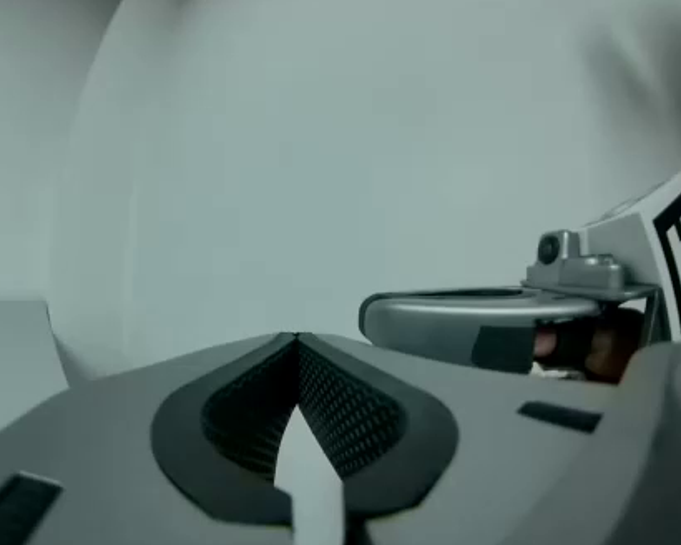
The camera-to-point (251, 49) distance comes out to 0.425 m.
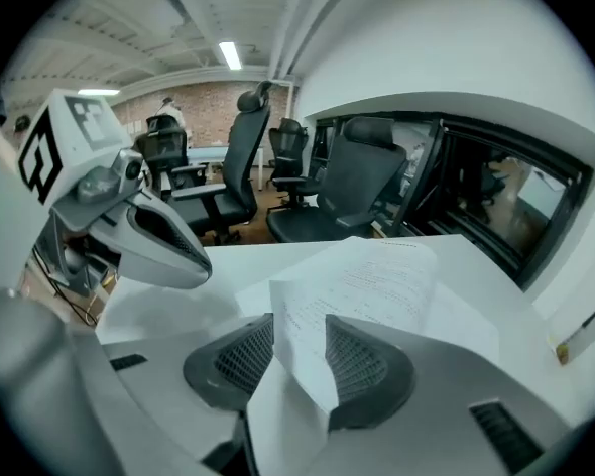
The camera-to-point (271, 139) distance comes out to 1.447 m.
